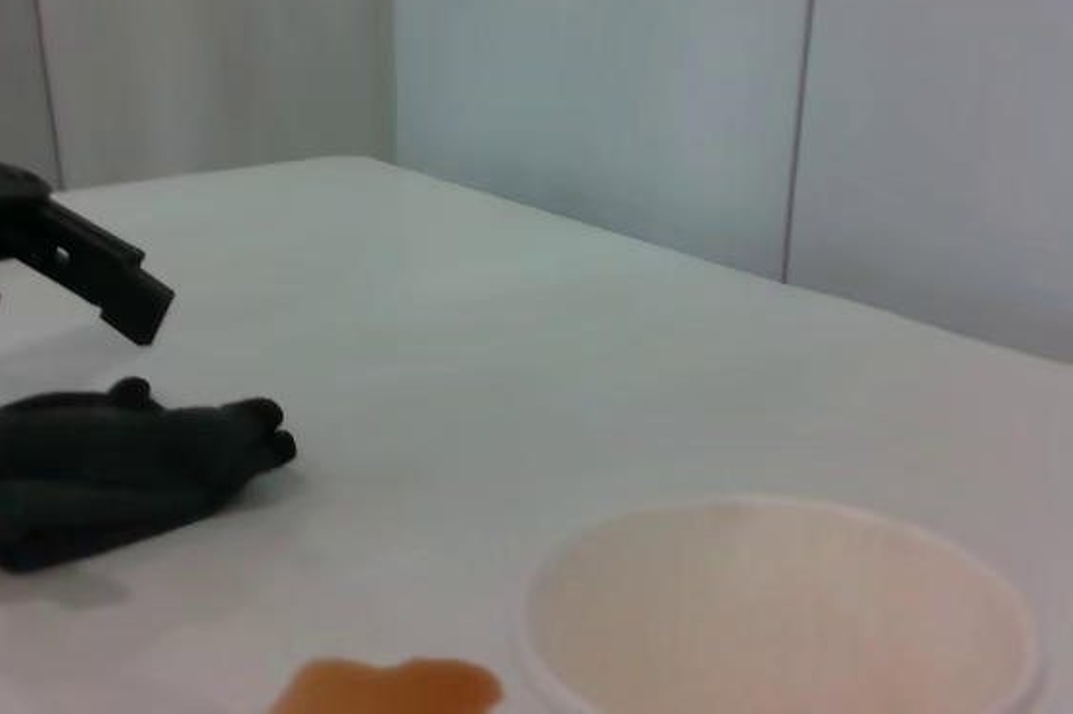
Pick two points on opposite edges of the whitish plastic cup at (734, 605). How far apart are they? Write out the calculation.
Actual size ≈ 13.6 cm
Endpoints: (524, 605), (1025, 605)
Size in pixels = 1025 - 524 = 501 px
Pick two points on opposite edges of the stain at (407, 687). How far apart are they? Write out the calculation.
Actual size ≈ 5.2 cm
Endpoints: (288, 687), (500, 687)
Size in pixels = 500 - 288 = 212 px
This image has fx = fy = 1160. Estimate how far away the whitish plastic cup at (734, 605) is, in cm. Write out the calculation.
Distance = focal length * actual size / size in pixels = 1160 * 13.6 / 501 = 31.5 cm
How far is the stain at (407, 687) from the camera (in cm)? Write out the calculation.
Distance = focal length * actual size / size in pixels = 1160 * 5.2 / 212 = 28.5 cm
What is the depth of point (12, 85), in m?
1.73
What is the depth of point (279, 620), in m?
0.31
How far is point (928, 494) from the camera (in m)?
0.38
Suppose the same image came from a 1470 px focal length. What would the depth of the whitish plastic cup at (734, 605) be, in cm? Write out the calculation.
Distance = focal length * actual size / size in pixels = 1470 * 13.6 / 501 = 39.9 cm
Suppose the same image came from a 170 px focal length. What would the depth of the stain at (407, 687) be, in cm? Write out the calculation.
Distance = focal length * actual size / size in pixels = 170 * 5.2 / 212 = 4.2 cm
